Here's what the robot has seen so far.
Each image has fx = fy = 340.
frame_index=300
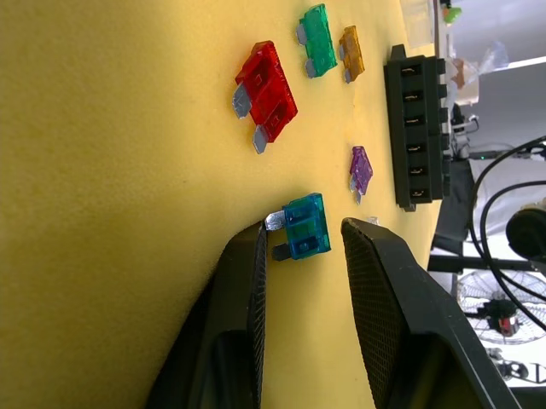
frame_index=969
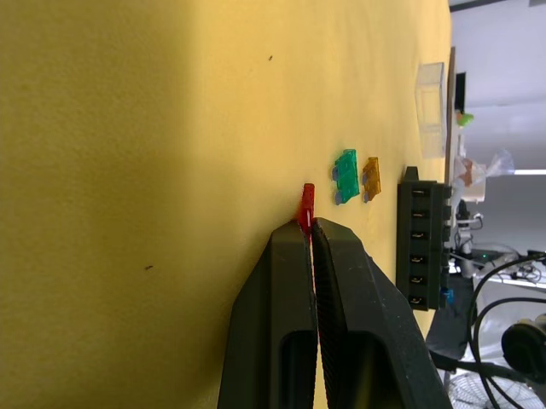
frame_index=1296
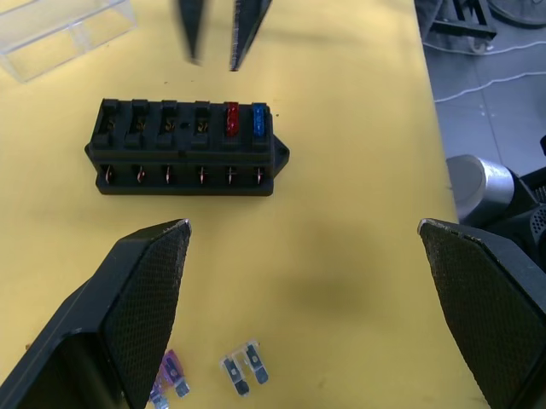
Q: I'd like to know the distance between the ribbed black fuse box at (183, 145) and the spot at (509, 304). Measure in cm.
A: about 14.1 cm
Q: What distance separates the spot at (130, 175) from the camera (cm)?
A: about 17.1 cm
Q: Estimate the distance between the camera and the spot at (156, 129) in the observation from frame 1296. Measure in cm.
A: about 16.5 cm
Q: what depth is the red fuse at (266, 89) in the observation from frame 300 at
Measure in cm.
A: about 8.3 cm
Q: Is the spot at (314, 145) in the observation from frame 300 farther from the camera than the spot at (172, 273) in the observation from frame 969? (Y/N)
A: Y
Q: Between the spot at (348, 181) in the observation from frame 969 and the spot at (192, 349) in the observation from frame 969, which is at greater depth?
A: the spot at (348, 181) in the observation from frame 969
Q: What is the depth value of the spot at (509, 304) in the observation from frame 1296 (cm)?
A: about 6.3 cm
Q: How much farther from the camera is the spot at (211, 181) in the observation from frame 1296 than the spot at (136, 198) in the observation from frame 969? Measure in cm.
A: 11.8 cm
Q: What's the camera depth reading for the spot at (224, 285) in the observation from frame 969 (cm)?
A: about 7.4 cm
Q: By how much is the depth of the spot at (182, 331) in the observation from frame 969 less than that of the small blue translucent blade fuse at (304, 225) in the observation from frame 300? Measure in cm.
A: 2.4 cm
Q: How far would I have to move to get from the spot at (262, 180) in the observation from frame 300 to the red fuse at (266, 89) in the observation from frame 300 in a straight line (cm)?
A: about 2.3 cm
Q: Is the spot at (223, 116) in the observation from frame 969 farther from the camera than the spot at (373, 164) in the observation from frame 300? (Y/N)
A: N
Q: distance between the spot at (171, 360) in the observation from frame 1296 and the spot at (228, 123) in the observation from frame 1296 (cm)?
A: about 11.2 cm
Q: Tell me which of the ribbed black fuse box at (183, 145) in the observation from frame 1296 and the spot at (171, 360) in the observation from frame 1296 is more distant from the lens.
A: the ribbed black fuse box at (183, 145) in the observation from frame 1296
